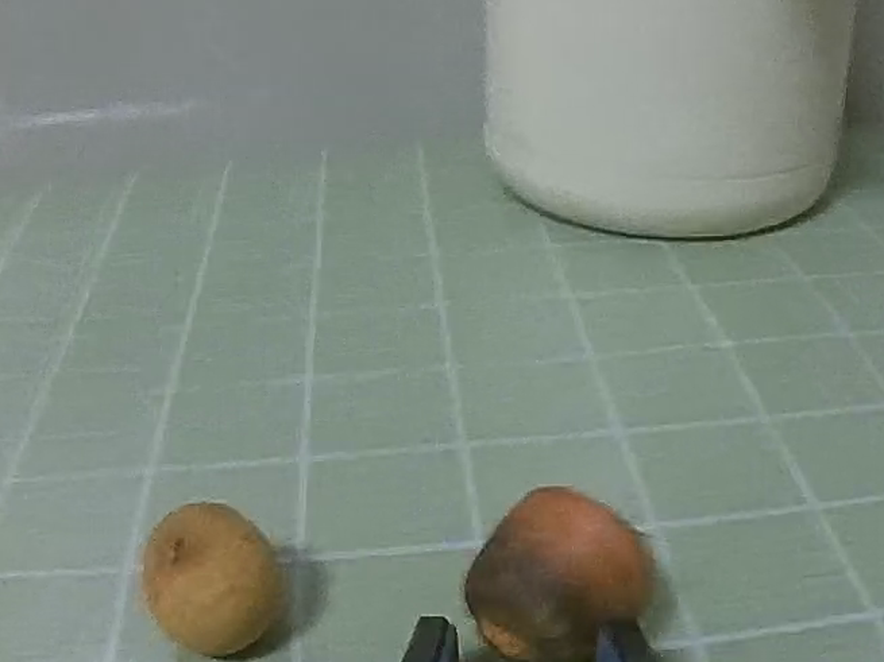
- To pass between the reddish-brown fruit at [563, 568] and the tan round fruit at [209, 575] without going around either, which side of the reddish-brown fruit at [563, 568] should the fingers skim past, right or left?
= left
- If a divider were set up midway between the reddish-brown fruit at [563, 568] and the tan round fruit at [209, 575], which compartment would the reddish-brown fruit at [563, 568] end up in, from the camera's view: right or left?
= right
